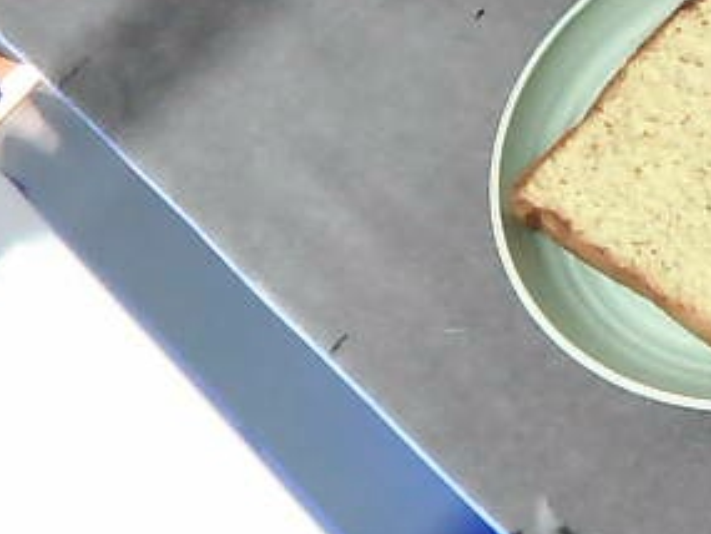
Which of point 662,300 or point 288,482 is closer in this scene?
point 662,300

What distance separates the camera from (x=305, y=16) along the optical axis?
0.54m

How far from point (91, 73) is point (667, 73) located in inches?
11.46

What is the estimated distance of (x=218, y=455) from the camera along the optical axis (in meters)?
0.46

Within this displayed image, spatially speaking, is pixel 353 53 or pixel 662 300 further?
pixel 353 53

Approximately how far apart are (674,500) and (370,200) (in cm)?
18.4

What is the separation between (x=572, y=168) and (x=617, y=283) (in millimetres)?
47

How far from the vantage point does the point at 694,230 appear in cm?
38.2

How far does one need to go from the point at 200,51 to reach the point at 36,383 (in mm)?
170

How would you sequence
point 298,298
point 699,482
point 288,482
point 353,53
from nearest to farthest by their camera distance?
point 699,482 < point 288,482 < point 298,298 < point 353,53

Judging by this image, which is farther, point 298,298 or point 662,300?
point 298,298

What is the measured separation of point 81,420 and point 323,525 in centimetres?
12.3

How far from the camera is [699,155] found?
394mm

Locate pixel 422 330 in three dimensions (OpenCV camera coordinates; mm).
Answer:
(26, 25, 441)

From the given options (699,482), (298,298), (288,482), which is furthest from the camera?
(298,298)

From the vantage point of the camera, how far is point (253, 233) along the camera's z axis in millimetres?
495

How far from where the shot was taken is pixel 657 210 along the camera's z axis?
39.2 cm

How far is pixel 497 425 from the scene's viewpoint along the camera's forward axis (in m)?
0.41

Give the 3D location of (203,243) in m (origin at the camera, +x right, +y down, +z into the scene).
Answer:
(-0.065, -0.010, 0.508)

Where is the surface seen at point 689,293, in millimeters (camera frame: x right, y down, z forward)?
(113, 8, 373)

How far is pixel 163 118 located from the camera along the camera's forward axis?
547 mm

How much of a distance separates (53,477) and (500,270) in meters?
0.20

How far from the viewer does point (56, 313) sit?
0.52m
